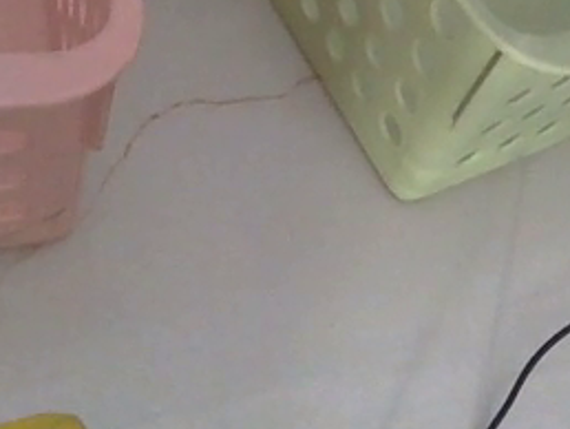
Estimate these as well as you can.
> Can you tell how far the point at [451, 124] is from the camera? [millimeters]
203 millimeters
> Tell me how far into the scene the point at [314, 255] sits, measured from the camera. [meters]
0.231 meters
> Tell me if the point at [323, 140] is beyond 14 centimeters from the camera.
yes
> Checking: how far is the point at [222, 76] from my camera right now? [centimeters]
25.1 centimeters
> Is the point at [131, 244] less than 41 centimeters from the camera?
yes
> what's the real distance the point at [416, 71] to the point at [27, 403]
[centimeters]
11.2 centimeters
